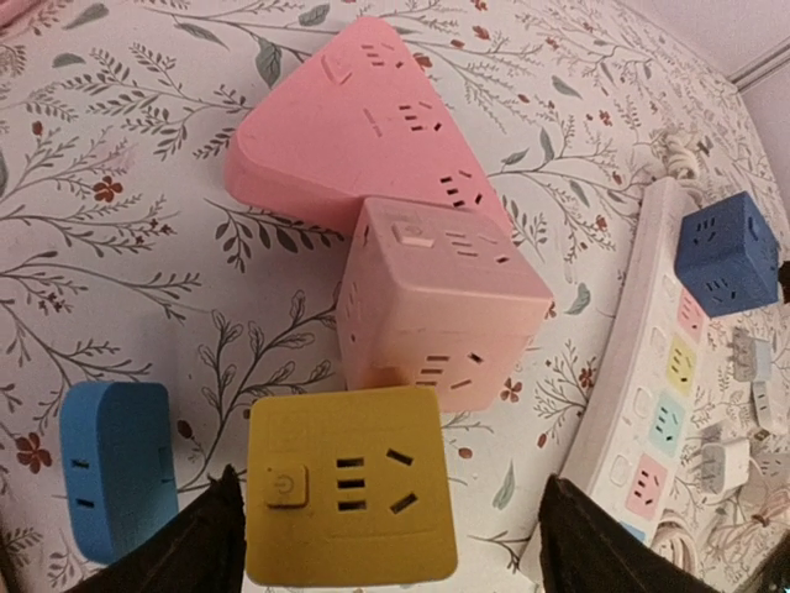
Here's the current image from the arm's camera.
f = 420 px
Moving the yellow plug block at (349, 509) toward the white power strip at (623, 460): is that a move to the left or to the right in this view?
Answer:
Right
which direction does the blue plug block at (728, 247) need to go to line up with the gripper, right or left as seen in the picture?
Answer:
Left
Taking the white power strip at (623, 460) as the fixed target, in which direction, right or left, must the pink outlet at (354, 126) travel within the frame?
Answer:
Right
Measured from the camera, is the yellow plug block at (349, 509) farther or closer than the pink outlet at (354, 126)?
Answer:
Closer
Should the blue plug block at (728, 247) go down or up in the frame in order to reach the white power strip at (623, 460)?
Answer:
Down
